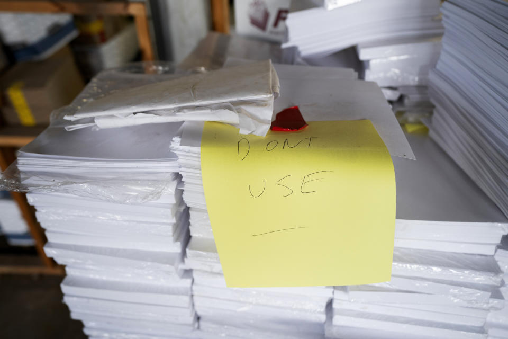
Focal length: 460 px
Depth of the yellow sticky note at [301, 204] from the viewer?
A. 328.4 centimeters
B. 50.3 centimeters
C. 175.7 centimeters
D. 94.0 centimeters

B.

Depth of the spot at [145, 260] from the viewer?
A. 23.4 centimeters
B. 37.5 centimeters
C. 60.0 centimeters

C.

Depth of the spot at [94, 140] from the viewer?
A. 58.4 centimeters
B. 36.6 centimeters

A.

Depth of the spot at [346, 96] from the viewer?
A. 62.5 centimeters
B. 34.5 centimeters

A.

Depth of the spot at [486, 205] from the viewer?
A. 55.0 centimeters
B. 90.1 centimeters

A.

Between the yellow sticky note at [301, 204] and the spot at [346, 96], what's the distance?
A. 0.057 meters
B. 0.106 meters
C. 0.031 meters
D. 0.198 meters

D.

